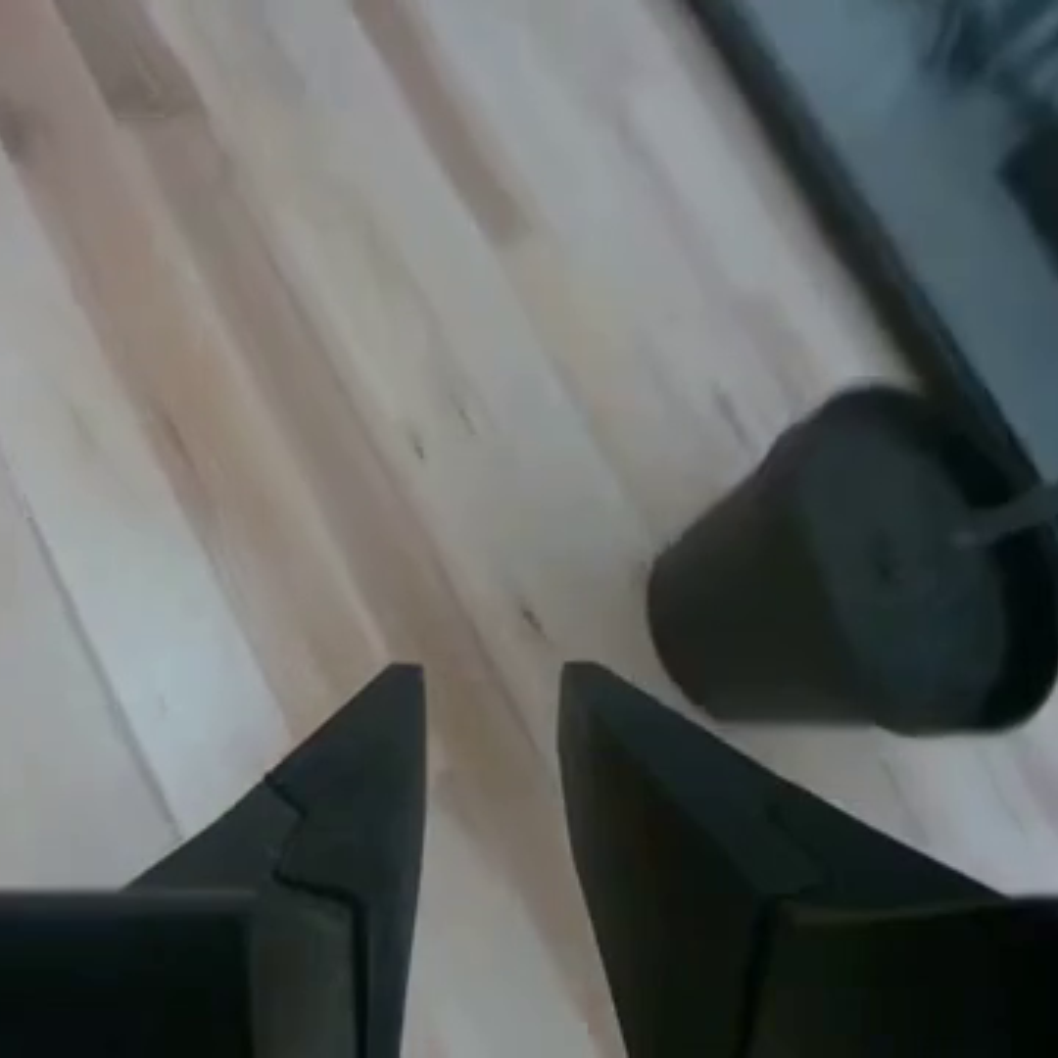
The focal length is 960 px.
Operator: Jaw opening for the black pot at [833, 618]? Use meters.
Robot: about 0.110 m
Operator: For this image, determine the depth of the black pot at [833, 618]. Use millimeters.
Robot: about 291 mm
